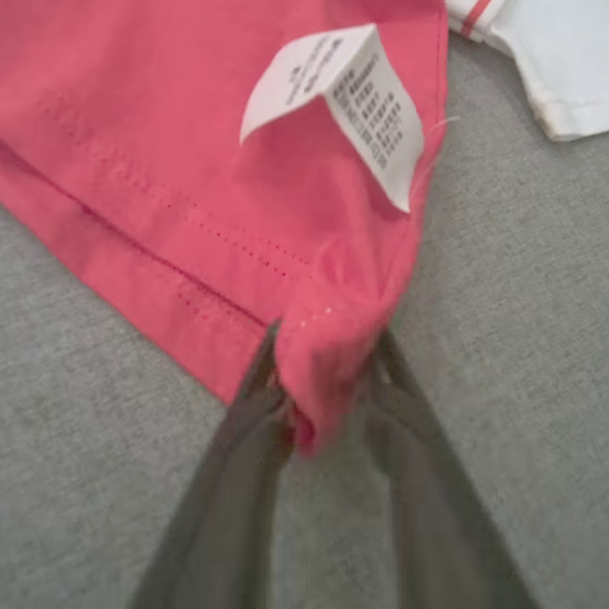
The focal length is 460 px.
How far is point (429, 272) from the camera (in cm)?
12.6
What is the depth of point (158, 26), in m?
0.127
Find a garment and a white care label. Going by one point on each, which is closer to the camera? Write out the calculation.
Garment: at (56, 53), depth: about 11.7 cm
White care label: at (332, 65), depth: about 9.2 cm
Depths: 9.2 < 11.7
Answer: white care label
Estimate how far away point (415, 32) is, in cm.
14.3
